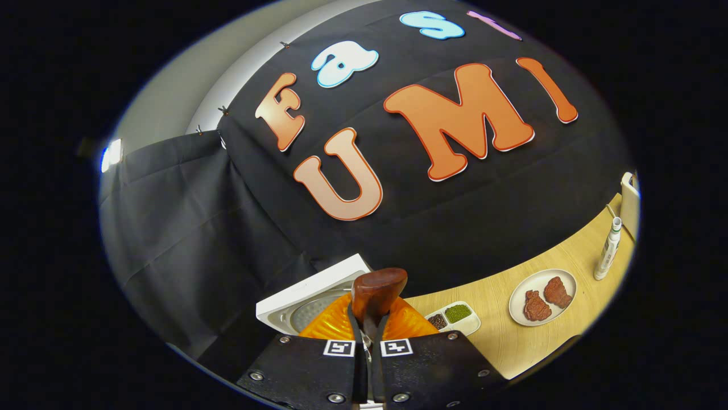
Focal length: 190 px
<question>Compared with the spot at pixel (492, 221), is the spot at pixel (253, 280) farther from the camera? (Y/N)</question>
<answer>Y.</answer>
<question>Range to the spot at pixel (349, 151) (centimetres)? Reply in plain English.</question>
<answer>About 53.3 cm from the camera.</answer>
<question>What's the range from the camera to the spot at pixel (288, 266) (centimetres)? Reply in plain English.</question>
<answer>The depth is 70.6 cm.</answer>
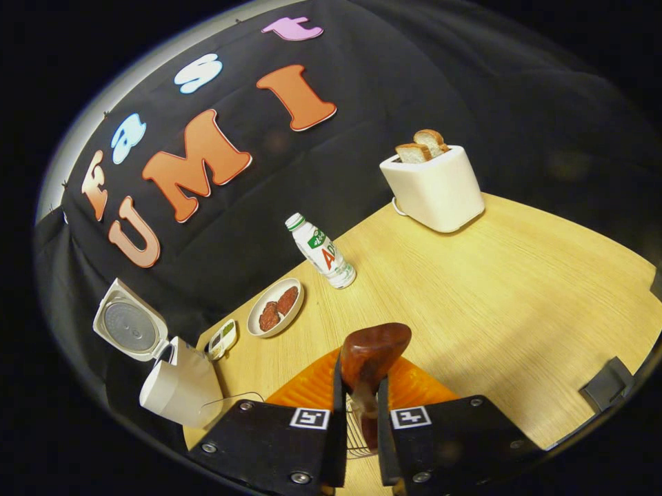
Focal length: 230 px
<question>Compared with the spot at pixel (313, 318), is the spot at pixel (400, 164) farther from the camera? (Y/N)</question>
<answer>N.</answer>
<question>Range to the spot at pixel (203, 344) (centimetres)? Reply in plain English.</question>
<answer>About 70.6 cm from the camera.</answer>
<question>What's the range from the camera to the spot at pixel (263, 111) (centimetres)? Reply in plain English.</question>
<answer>The depth is 54.0 cm.</answer>
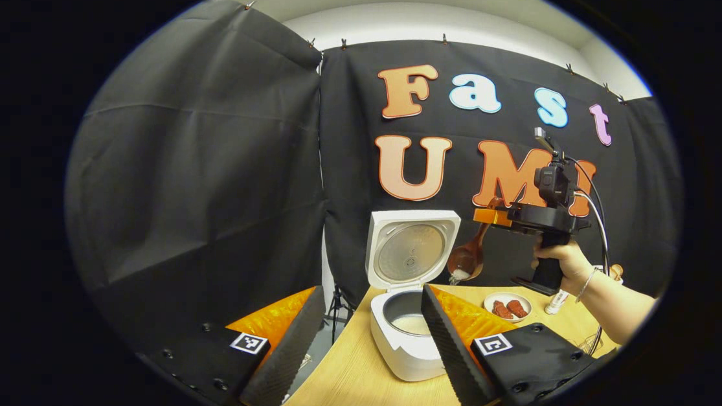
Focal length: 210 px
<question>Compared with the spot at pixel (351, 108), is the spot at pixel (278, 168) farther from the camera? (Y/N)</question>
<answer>N.</answer>
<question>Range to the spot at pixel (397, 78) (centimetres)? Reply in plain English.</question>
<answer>About 77.3 cm from the camera.</answer>
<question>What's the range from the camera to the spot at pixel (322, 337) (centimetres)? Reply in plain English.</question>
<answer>The depth is 112.5 cm.</answer>
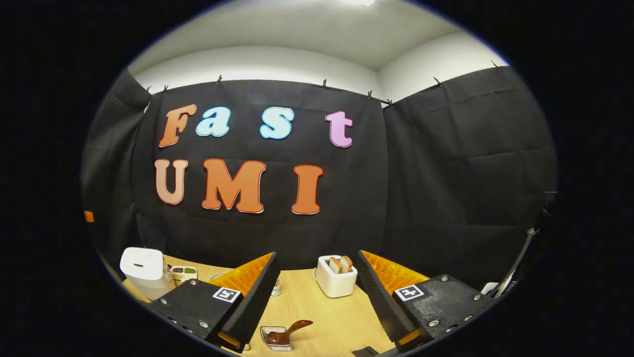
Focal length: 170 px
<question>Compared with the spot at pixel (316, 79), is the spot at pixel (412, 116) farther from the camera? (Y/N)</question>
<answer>N.</answer>
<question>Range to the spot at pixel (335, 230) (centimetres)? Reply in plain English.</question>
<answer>About 90.5 cm from the camera.</answer>
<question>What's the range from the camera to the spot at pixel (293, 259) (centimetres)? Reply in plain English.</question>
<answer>The depth is 83.3 cm.</answer>
